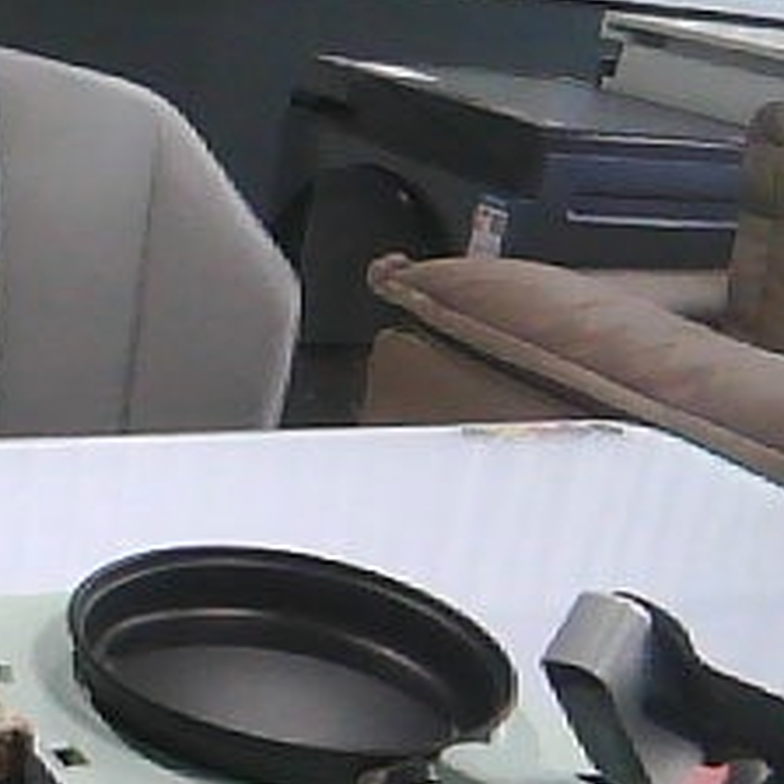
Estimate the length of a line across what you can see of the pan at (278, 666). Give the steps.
Physical size ≈ 15.8 cm
Edges: (68, 626), (507, 713)
Size in pixels = √((507 - 68)² + (713 - 626)²) = 448 px
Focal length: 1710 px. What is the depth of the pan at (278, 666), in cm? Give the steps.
Depth = focal length · physical size / size in pixels = 1710 · 15.8 / 448 = 60.3 cm
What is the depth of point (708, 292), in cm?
226.0
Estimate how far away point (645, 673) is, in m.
0.433
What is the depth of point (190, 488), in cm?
99.1
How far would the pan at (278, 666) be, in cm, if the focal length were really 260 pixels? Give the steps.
Depth = focal length · physical size / size in pixels = 260 · 15.8 / 448 = 9.2 cm
